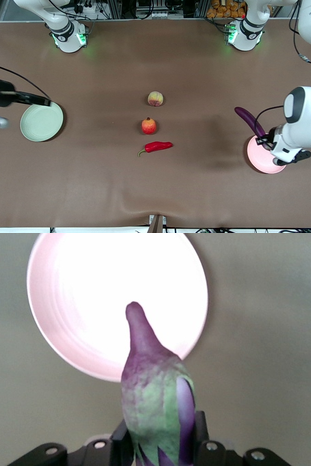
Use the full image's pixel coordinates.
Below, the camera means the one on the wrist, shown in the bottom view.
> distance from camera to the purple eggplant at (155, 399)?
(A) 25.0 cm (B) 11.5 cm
B
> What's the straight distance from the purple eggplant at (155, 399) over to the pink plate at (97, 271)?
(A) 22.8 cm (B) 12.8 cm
A
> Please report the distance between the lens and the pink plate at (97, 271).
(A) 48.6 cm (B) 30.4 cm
B
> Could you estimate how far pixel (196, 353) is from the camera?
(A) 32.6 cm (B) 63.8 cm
A
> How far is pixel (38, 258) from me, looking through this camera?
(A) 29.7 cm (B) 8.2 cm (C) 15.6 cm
A
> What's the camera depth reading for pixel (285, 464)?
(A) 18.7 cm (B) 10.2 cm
B
